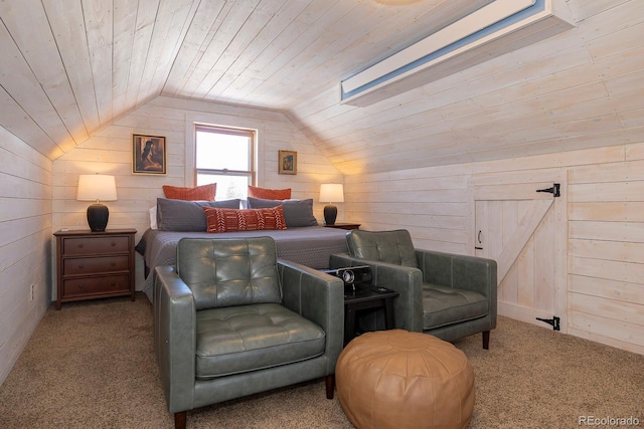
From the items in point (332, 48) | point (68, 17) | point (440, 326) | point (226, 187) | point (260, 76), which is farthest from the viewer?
point (226, 187)

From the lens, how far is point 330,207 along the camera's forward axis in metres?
5.01

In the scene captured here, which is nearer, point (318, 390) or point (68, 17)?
point (68, 17)

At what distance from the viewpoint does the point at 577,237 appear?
2.86m

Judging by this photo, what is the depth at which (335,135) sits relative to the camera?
4695 millimetres

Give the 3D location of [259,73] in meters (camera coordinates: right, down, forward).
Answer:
(-0.59, -1.33, 3.50)

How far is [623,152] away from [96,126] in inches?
174

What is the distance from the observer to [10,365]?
2.24m

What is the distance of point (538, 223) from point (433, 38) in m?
1.75

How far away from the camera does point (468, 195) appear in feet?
12.1

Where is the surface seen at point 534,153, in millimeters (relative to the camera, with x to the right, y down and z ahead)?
(1780, -513, 3107)

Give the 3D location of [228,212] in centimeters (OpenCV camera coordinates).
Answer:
(-96, -2, 381)

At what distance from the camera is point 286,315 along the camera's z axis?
79.8 inches

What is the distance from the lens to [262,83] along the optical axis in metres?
3.80

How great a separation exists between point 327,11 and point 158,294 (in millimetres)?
1971

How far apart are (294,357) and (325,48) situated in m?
2.27

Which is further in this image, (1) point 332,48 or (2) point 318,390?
(1) point 332,48

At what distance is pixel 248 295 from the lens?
224 centimetres

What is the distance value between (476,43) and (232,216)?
2621 mm

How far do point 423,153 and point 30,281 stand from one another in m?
3.68

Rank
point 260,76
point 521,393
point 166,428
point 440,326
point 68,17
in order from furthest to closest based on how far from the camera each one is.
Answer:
point 260,76 → point 440,326 → point 521,393 → point 166,428 → point 68,17

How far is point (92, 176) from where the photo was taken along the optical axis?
374 centimetres

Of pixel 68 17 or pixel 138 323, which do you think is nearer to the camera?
pixel 68 17
